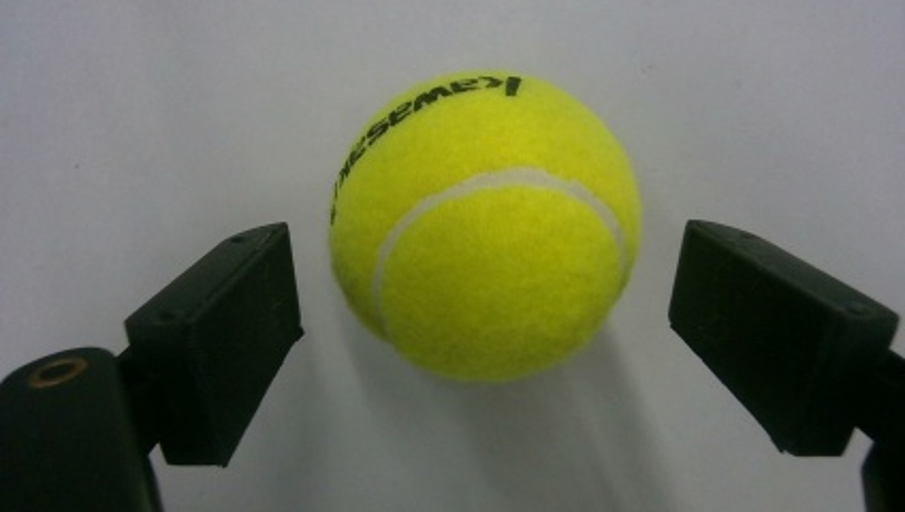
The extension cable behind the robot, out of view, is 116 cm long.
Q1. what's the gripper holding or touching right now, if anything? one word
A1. Nothing

Q2. Not the length, the width: how wide is the ball seen at (485, 225)? Round it. Tell me briefly.
A2. Close to 6 centimetres.

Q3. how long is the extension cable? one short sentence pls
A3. The extension cable is 116 cm long.

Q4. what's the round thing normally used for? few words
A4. Playing tennis

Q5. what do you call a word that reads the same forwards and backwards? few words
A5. A palindrome

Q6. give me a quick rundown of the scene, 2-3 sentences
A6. A bright yellow-green tennis ball with a pale curved seam and black lettering sits on a plain whitish surface. Two dark gripper jaws are open on either side of it, with a gap between each jaw and the ball.

